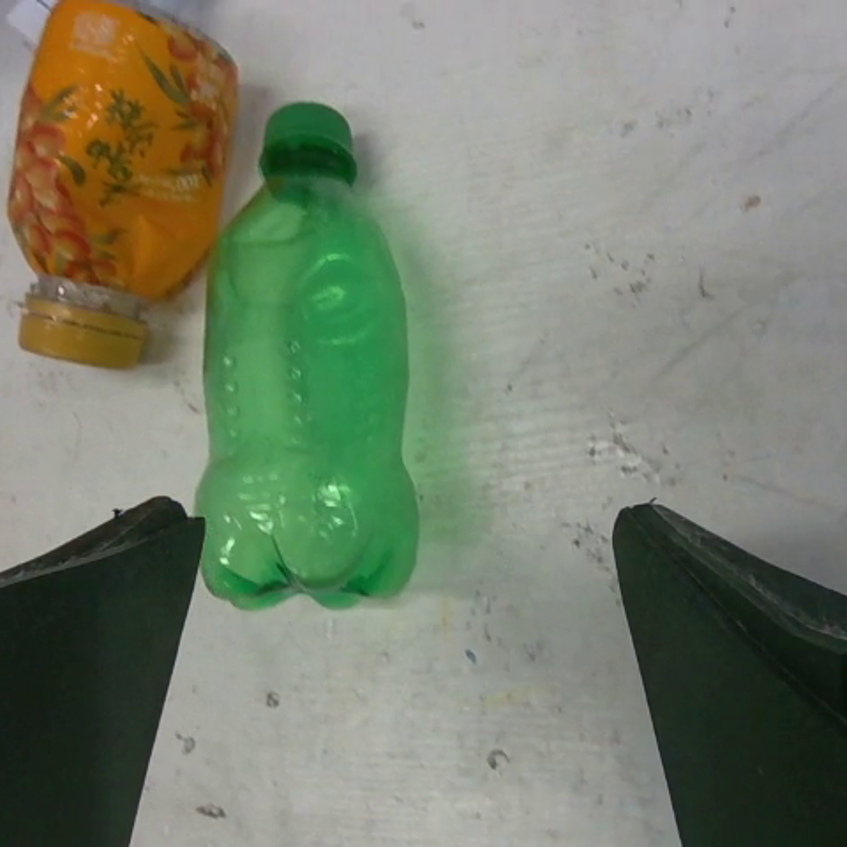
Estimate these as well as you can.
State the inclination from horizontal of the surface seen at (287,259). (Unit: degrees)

19

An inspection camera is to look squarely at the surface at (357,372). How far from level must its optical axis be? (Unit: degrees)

54

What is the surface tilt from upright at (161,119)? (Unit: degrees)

22

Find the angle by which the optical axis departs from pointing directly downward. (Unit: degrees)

19

